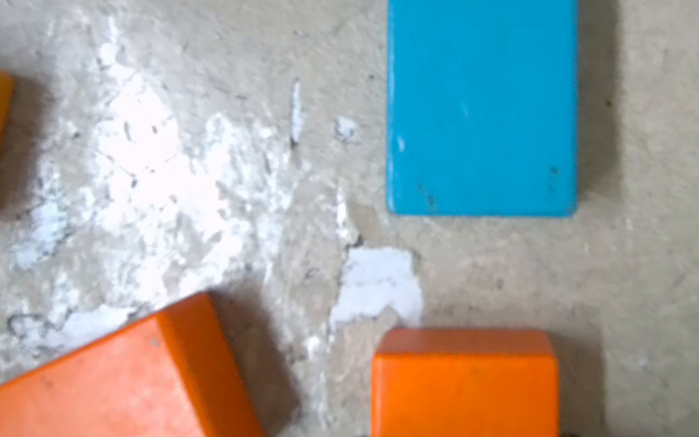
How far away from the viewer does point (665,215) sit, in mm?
About 89 millimetres from the camera.
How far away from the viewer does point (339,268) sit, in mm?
About 104 millimetres from the camera.
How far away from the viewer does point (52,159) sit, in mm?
About 116 millimetres from the camera.
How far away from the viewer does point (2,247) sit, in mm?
About 120 millimetres from the camera.
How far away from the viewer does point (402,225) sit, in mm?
About 100 millimetres from the camera.
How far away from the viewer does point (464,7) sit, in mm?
About 80 millimetres from the camera.
